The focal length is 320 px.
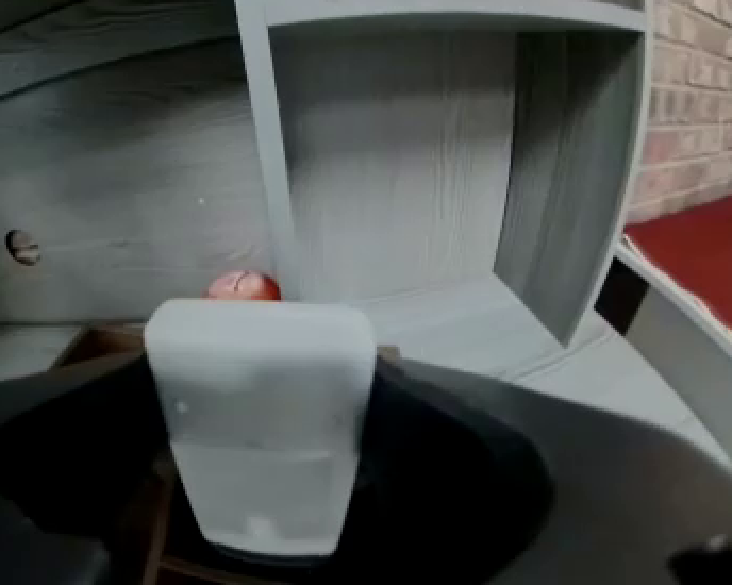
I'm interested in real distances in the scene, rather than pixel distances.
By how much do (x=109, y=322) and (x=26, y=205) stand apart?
0.571ft

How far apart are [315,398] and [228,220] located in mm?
249

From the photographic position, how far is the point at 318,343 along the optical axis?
0.080 metres

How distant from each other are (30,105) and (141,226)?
0.165 metres

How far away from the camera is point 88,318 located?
304mm

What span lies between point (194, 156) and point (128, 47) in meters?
0.110

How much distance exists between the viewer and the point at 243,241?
0.301 metres

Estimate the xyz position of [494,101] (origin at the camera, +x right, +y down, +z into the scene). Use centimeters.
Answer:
(13.8, -17.7, 28.7)

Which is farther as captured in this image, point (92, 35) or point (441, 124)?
point (441, 124)

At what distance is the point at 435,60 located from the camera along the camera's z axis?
9.66 inches

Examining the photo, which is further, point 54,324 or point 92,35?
point 54,324

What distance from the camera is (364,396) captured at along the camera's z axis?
90 millimetres

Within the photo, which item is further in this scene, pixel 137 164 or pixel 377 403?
pixel 137 164

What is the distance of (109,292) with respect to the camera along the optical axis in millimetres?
292

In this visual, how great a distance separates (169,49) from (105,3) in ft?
0.211

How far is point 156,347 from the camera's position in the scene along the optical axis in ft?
0.234

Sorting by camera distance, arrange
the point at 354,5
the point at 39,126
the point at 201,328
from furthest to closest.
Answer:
the point at 39,126 → the point at 354,5 → the point at 201,328

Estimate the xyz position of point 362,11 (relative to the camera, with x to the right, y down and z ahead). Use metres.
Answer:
(0.007, -0.112, 0.102)

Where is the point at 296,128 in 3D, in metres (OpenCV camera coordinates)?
(-0.054, -0.140, 0.247)

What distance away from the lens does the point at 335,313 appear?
8.7 centimetres

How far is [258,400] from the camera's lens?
82 mm

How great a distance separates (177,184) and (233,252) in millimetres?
91

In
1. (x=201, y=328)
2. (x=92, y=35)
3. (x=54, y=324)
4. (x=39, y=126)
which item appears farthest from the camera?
(x=54, y=324)
